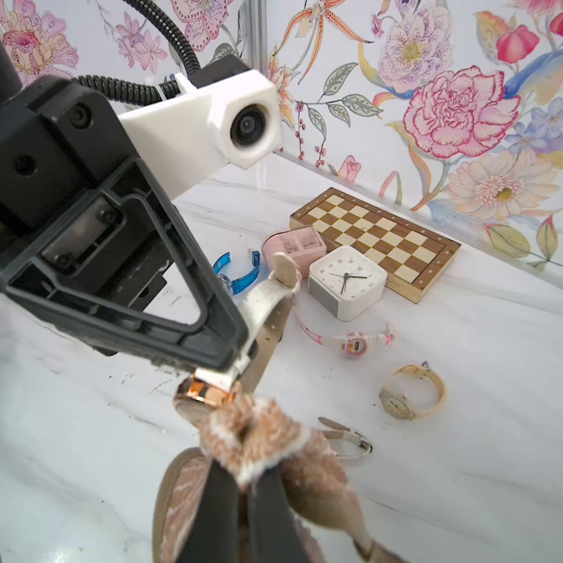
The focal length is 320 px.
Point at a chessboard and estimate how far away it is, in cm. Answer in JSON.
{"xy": [414, 253], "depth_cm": 47.7}
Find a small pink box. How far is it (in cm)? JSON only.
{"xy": [301, 243], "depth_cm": 48.5}
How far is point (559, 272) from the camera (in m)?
0.479
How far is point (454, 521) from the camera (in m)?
0.284
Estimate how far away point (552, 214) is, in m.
0.459
